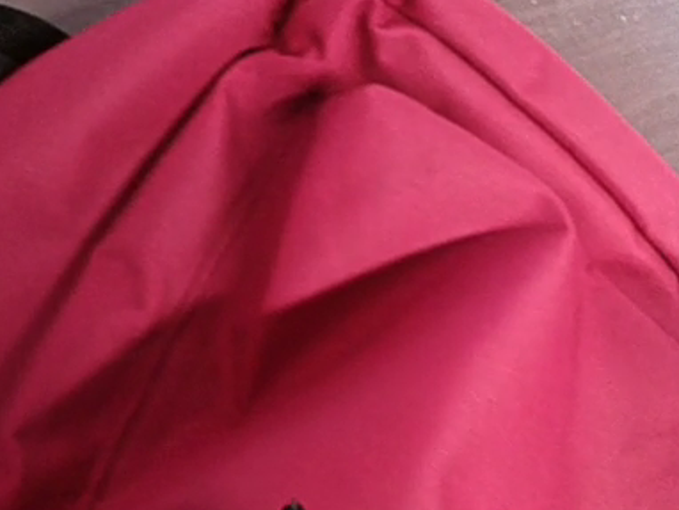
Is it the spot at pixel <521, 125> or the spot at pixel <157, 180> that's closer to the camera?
the spot at pixel <157, 180>
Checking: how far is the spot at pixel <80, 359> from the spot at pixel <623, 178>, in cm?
Roughly 18.0 cm in a straight line.
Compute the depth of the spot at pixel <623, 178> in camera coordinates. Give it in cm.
Approximately 19.3 cm.
